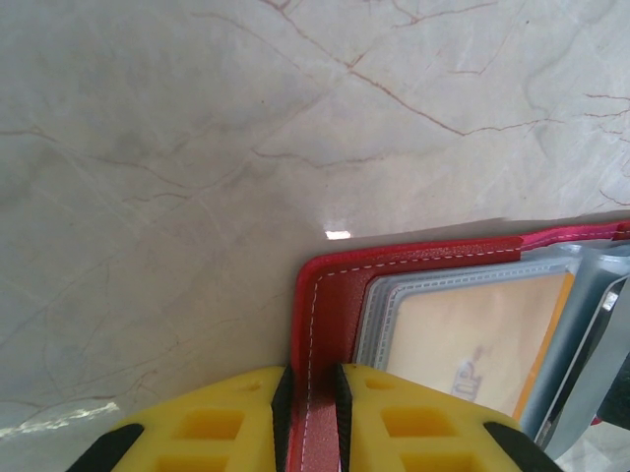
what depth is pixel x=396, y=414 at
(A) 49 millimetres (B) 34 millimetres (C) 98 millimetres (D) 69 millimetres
D
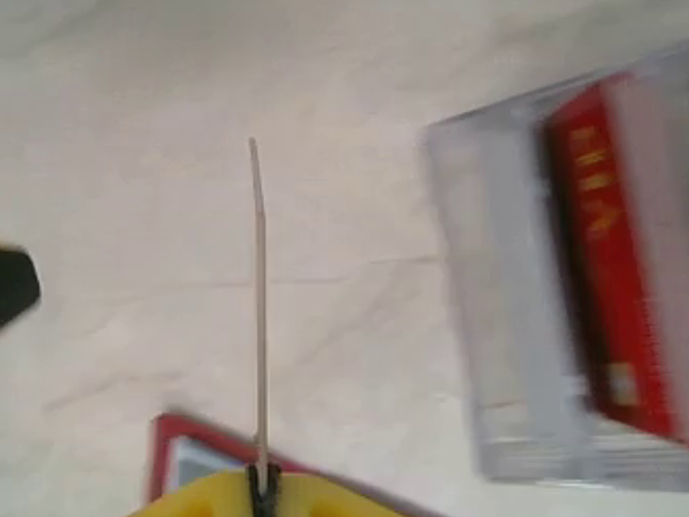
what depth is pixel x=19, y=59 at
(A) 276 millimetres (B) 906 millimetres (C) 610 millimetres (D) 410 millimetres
D
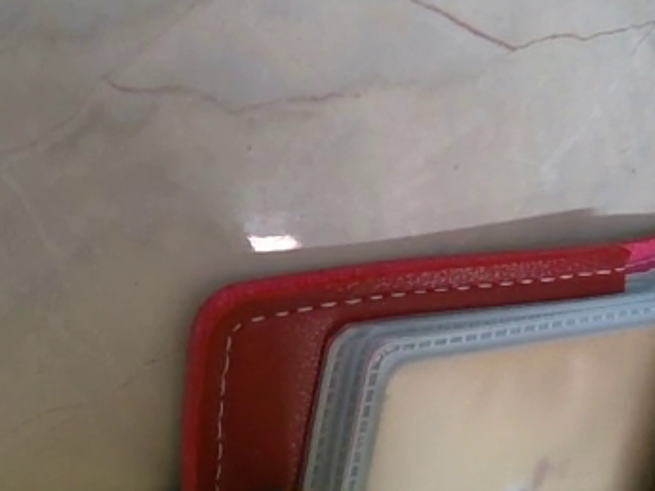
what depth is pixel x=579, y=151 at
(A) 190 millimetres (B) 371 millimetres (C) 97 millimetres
C
